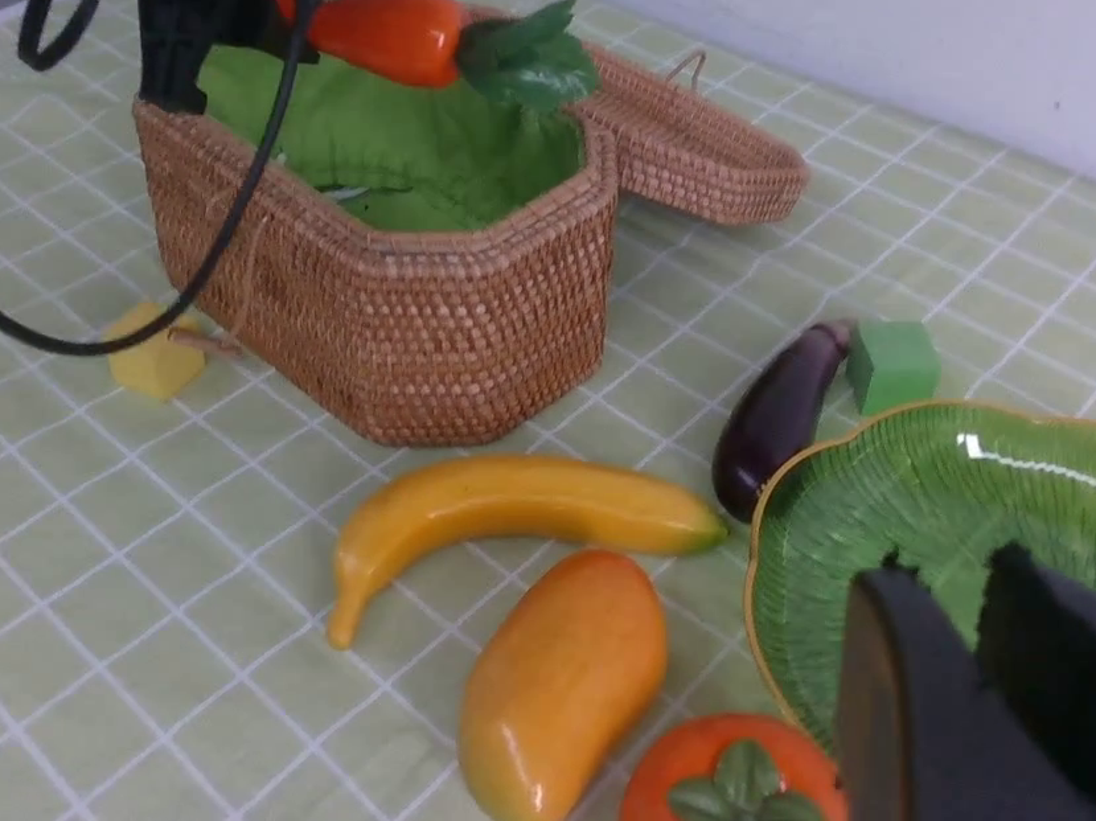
Could a parallel gripper set to 0.02m close around the purple eggplant? Yes or no?
Answer:
no
